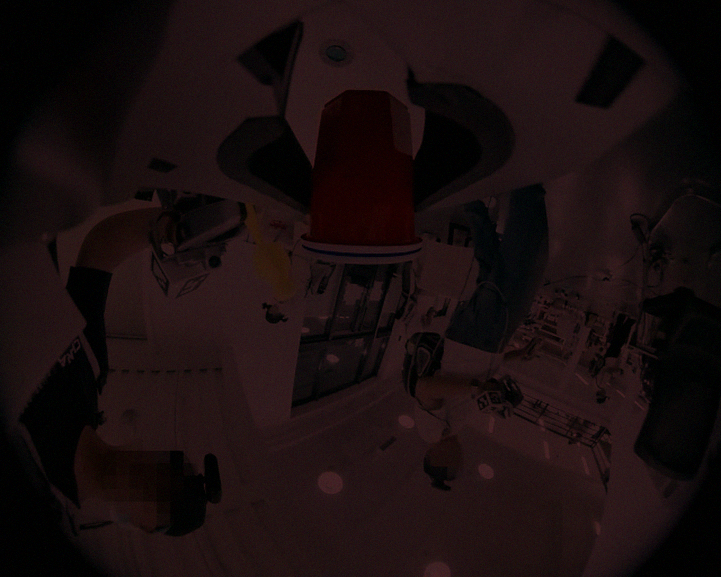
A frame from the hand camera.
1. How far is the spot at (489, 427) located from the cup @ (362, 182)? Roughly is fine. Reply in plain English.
Somewhere around 7.5 m.
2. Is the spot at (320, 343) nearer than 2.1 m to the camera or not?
No
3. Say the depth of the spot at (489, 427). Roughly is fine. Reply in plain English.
The spot at (489, 427) sits about 4.0 m away.
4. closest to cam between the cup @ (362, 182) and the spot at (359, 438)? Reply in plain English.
It looks like the cup @ (362, 182) is nearer.
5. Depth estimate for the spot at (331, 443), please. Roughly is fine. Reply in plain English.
Around 3.5 m.
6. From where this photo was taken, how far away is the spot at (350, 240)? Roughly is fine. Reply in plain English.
Maybe 0.1 m.
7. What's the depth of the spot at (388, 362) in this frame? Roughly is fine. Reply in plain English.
Around 5.7 m.
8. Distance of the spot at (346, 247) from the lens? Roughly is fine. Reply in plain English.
Around 0.1 m.
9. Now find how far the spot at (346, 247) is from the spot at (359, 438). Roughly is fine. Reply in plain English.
roughly 5.5 m
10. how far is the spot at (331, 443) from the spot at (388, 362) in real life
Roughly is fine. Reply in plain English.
Looks like 3.1 m.
